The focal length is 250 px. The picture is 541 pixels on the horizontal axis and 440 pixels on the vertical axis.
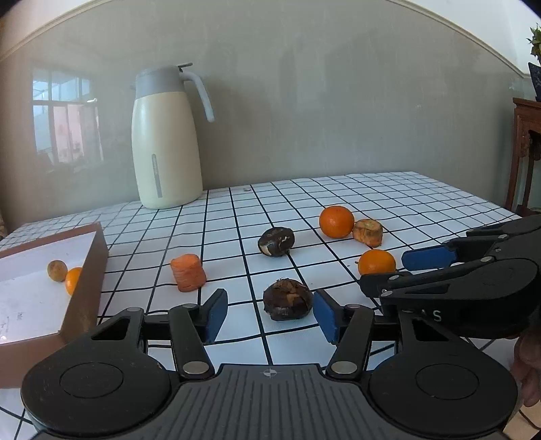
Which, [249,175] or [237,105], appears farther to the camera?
[249,175]

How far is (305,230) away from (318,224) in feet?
0.087

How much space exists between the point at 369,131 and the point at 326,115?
0.423ft

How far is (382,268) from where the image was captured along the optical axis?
19.8cm

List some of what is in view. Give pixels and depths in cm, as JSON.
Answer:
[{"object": "dark fruit", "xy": [287, 299], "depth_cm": 17.4}]

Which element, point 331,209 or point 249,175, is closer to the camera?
point 331,209

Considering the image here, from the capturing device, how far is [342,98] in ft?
1.765

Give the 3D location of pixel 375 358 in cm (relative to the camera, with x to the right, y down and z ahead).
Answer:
(6.6, 7.9, 13.5)

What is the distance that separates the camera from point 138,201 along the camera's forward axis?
0.516m

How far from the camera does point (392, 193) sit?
45.9 cm

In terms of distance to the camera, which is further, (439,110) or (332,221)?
(439,110)

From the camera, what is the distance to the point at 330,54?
1.599 feet

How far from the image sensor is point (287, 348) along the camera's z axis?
0.155 metres

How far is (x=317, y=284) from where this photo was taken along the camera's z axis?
0.719 feet

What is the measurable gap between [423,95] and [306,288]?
730 mm

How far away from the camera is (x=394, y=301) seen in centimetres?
11.3

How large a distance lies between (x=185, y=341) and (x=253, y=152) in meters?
0.524

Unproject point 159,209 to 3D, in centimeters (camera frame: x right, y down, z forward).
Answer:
(-20.9, -4.5, 44.1)
